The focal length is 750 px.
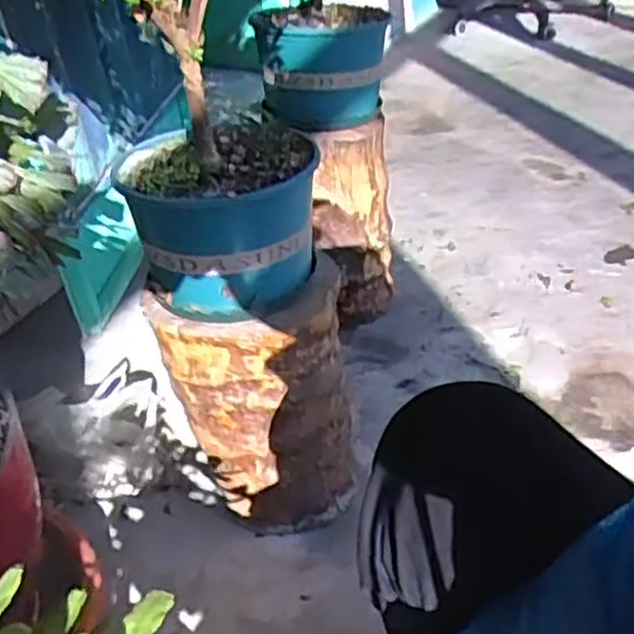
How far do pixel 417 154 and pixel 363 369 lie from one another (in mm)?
859

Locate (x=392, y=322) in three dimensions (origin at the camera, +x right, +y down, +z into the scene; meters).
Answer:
(0.126, 0.010, 1.249)

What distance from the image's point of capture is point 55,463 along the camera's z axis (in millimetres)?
1008

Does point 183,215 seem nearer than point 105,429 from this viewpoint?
Yes

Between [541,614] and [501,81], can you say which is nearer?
[541,614]

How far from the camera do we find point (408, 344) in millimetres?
1195

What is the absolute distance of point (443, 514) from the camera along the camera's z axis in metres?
0.42

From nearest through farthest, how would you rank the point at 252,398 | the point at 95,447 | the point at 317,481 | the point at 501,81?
the point at 252,398 < the point at 317,481 < the point at 95,447 < the point at 501,81

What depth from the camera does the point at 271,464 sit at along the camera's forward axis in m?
0.86

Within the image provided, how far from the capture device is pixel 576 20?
2651mm

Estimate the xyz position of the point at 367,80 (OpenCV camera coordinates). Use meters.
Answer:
(0.076, -0.352, 1.117)

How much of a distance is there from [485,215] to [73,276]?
0.83 meters

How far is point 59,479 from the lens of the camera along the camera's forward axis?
994 mm

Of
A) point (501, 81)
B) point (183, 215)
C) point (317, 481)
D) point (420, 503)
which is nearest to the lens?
point (420, 503)

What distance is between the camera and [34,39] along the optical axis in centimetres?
111.6

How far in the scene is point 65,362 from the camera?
138.0 centimetres

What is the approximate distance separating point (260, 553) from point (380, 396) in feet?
1.01

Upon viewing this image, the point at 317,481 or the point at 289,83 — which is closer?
the point at 317,481

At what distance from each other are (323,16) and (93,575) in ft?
2.63

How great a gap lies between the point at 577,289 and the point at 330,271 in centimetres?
63.2

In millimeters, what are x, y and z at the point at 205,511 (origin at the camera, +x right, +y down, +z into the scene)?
(-143, 250, 963)

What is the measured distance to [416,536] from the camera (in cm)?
42.7

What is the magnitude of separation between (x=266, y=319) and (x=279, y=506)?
0.26m
